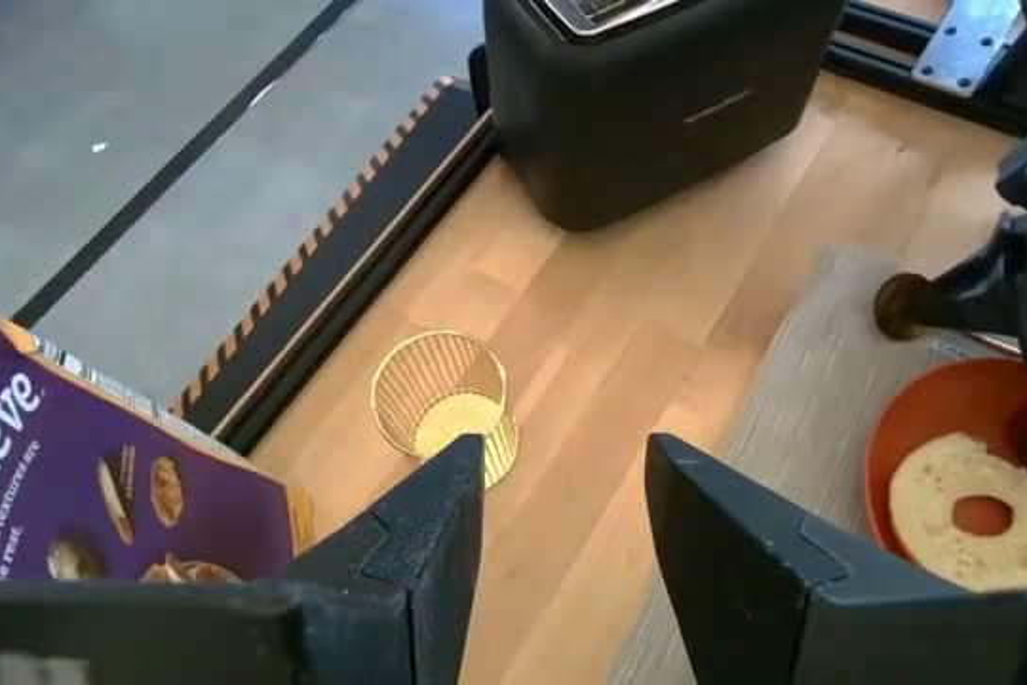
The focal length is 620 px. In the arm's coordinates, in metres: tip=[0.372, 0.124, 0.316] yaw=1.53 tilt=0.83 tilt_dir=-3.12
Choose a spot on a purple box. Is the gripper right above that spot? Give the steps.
Purple box: pixel (46, 474)
Spot straight below the gripper: (563, 610)
Offset right in the picture ≈ -0.178 m
Offset up in the picture ≈ 0.027 m
Picture right, in the arm's axes = (cos(yaw), sin(yaw)) = (cos(1.53), sin(1.53)) = (0.041, 0.999)
Picture up, in the arm's axes = (-sin(yaw), cos(yaw)) = (-0.999, 0.041)
Move = offset right * picture right + offset up * picture up = -0.178 * (0.041, 0.999) + 0.027 * (-0.999, 0.041) = (-0.034, -0.177) m
New position = tip + move = (0.372, 0.124) + (-0.034, -0.177) = (0.338, -0.053) m
Length of the move = sqrt((-0.034)^2 + (-0.177)^2) = 0.180 m
Lined up (within 0.02 m)? 0.180 >= 0.02, so no
